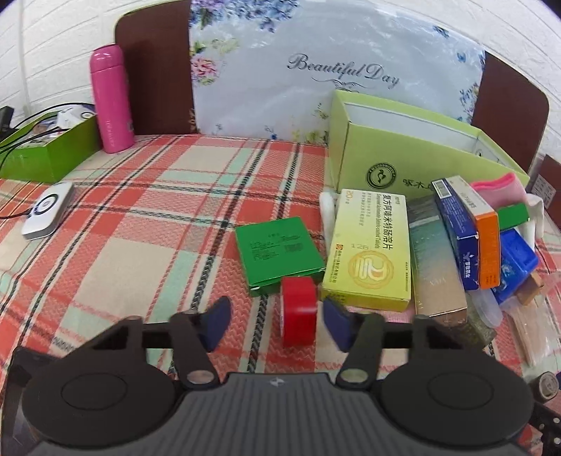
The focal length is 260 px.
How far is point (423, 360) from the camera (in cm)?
6.0
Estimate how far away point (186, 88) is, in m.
0.365
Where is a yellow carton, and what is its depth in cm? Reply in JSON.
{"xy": [368, 249], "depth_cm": 19.5}
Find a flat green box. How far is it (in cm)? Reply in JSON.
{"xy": [279, 254], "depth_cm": 19.8}
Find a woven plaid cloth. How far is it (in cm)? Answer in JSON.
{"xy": [147, 218], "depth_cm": 24.6}
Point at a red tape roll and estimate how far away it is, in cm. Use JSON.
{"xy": [299, 310], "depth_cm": 14.1}
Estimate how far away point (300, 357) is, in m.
0.159
